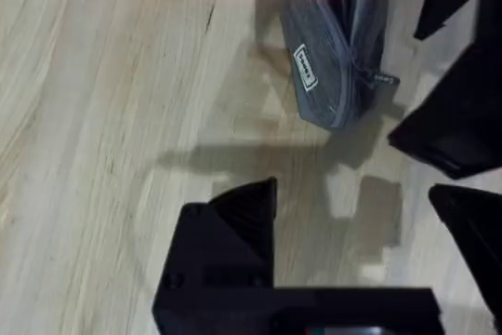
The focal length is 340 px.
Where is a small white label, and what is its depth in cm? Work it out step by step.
Position in the image: (302, 60)
Edge pixels: (299, 48), (312, 88)
Apparent size = √((312 - 299)² + (88 - 48)²) = 42 px
Physical size ≈ 3.9 cm
Depth = focal length × physical size / apparent size = 340 × 3.9 / 42 = 31.6 cm
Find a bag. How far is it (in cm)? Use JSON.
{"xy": [333, 28], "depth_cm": 25.5}
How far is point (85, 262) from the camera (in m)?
0.32
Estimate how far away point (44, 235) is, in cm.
32.1
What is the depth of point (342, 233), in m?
0.34
